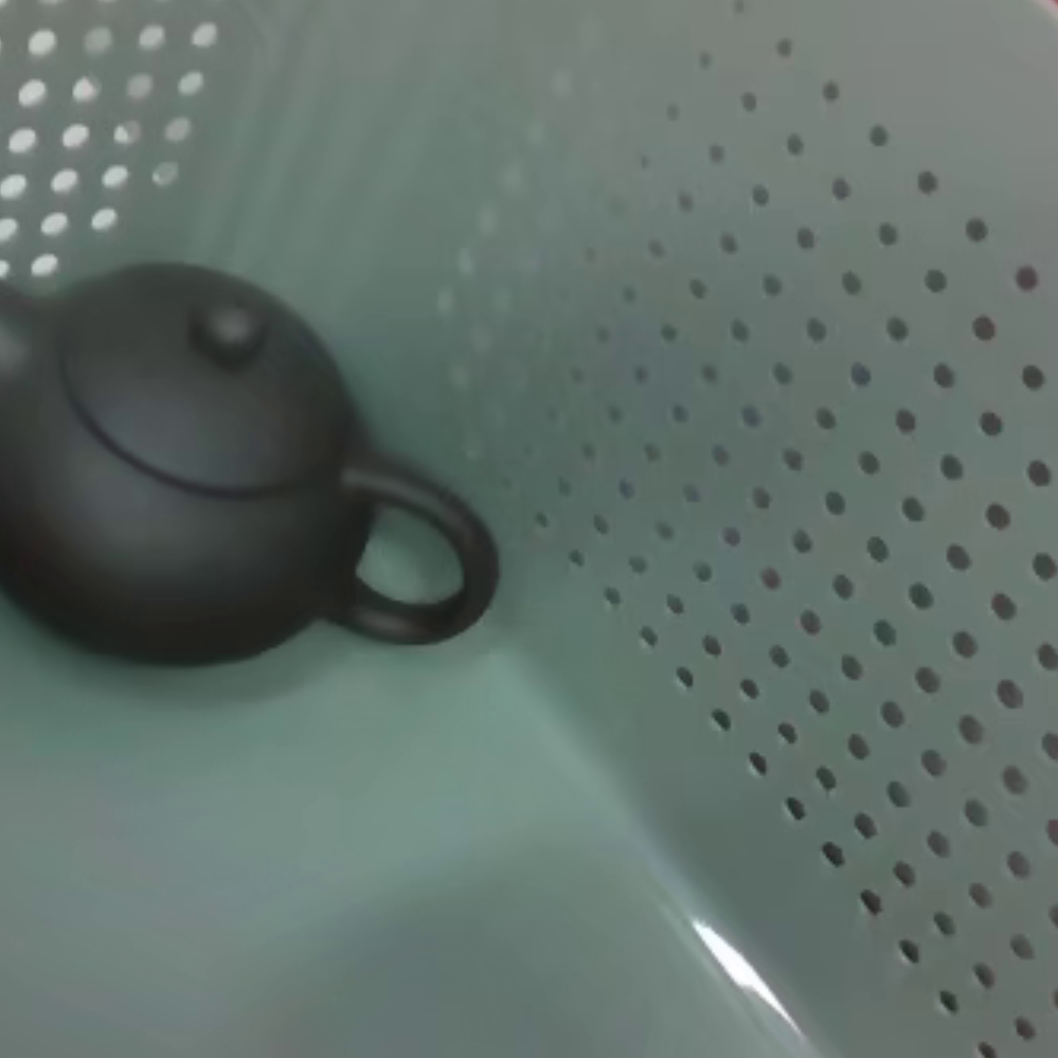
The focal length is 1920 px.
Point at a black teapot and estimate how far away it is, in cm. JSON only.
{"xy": [166, 478], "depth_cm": 33.4}
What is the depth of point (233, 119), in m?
0.366
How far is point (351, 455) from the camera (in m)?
0.360
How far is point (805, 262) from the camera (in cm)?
30.3
